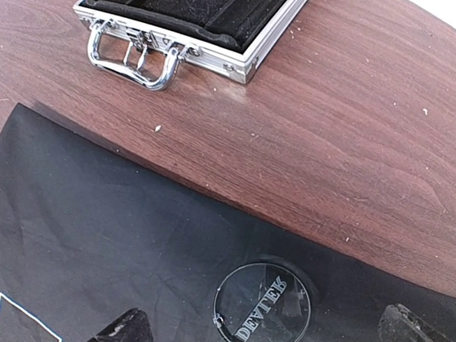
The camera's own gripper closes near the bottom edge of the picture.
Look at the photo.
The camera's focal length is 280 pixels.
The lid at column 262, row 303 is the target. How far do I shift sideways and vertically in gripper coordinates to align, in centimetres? You'd move 0.1 cm to the left and 4.8 cm down.
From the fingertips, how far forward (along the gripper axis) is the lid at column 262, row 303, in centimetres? It's 5.4 cm.
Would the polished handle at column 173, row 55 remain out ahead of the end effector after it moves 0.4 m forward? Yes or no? No
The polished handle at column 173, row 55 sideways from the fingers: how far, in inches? My estimate is 2.7 in to the left.
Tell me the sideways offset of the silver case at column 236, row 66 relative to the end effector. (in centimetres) Maybe 2.0 cm to the left.
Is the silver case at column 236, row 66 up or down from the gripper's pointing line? It's up.
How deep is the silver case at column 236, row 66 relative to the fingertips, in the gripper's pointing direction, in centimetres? 14.3 cm from the fingertips.
